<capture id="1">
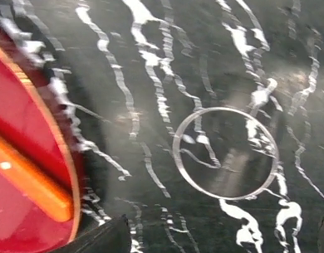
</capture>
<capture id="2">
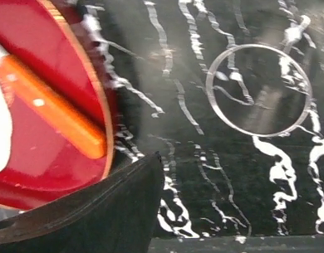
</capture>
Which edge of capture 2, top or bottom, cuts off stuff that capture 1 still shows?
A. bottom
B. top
B.
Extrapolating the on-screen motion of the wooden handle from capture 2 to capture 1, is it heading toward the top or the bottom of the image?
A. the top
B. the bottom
B.
